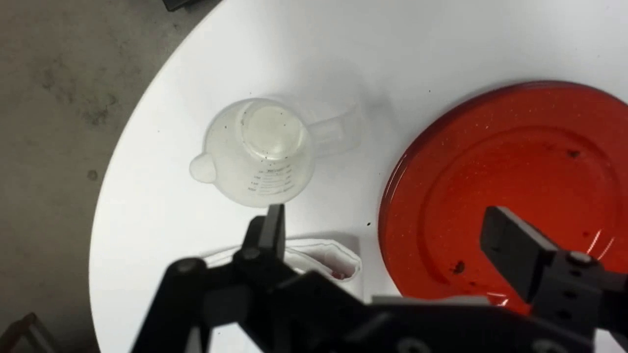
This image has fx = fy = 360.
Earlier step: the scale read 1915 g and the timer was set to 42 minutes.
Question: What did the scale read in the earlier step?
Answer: The scale read 1915 g.

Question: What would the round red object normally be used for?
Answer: Serving or holding food

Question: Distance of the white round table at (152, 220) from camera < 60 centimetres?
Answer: Yes.

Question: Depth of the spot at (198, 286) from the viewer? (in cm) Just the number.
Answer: 9.9

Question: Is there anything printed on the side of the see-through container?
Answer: Yes, it has a column of small measuring lines with markings.

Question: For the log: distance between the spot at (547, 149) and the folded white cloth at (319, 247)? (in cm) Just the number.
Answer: 23.2

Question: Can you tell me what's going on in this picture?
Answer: A black gripper is over a round white table holding a clear plastic jug, a red plate and a white, fabric-like item.

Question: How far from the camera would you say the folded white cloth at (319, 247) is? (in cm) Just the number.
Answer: 36.8

